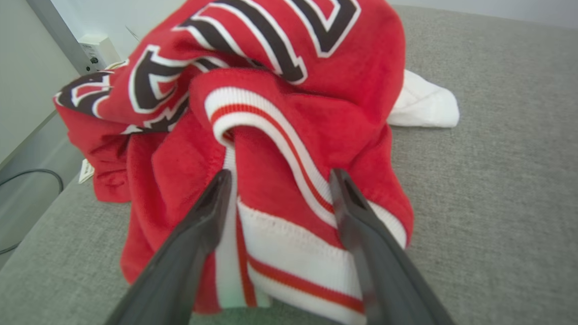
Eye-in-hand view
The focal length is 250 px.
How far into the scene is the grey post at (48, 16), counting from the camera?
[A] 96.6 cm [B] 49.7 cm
B
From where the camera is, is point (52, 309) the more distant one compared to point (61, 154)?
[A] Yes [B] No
B
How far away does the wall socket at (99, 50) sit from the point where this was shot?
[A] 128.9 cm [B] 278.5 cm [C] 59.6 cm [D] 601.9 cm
C
